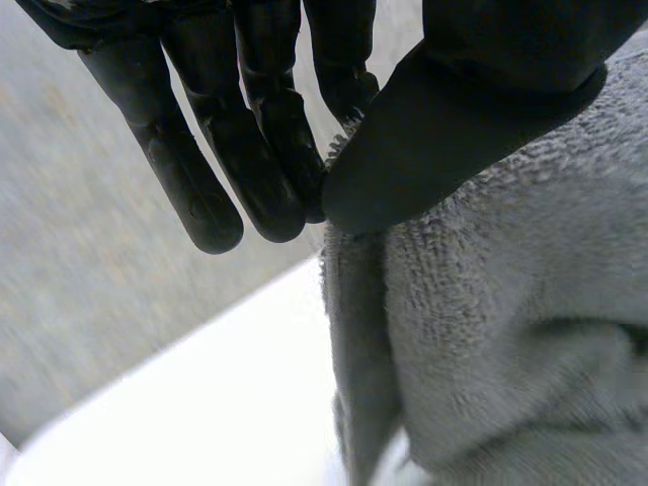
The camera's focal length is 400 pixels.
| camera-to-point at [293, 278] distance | 696 millimetres. |
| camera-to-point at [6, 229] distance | 559 millimetres. |
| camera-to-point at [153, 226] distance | 634 millimetres. |
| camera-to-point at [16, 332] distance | 580 millimetres. |
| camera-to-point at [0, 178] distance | 548 millimetres. |
